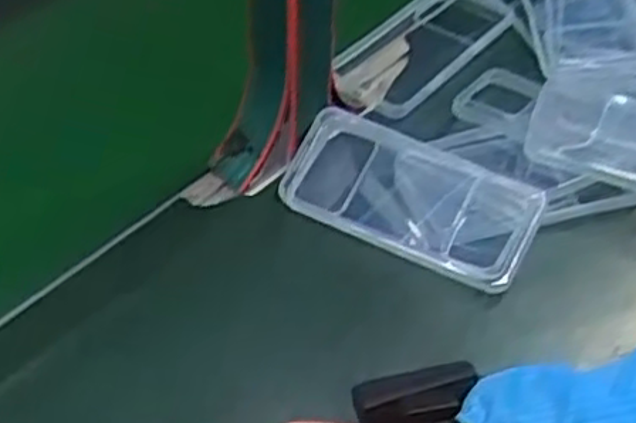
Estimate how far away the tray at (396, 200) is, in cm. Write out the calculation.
Edge pixels: (297, 148), (529, 247)
Actual size: about 18.4 cm
Size in pixels = sqrt((529 - 297)^2 + (247 - 148)^2) = 252 px
Focal length: about 920 px
Depth = focal length * actual size / size in pixels = 920 * 18.4 / 252 = 67.2 cm
